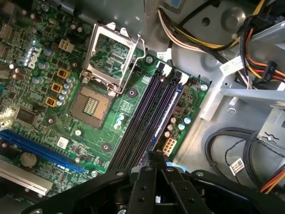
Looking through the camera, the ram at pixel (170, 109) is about 7.4 inches away.
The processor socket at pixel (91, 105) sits 8.4 inches from the camera.
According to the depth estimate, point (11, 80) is 8.3 inches from the camera.
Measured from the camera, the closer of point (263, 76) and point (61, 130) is point (263, 76).
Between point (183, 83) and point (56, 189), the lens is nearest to point (183, 83).
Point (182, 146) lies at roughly 8.9 inches from the camera.
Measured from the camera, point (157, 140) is 8.3 inches away.
